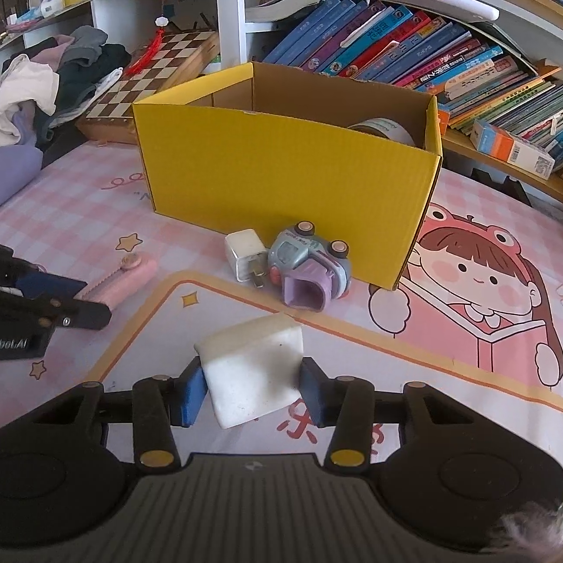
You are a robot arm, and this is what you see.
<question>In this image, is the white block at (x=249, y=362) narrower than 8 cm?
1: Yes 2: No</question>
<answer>1</answer>
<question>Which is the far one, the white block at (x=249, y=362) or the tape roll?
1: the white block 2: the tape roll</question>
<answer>2</answer>
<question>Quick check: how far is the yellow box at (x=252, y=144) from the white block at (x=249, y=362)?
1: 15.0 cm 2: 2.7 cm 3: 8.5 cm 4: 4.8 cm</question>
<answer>1</answer>
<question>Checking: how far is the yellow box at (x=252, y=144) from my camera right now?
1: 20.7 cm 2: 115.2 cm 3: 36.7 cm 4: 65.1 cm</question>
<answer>1</answer>
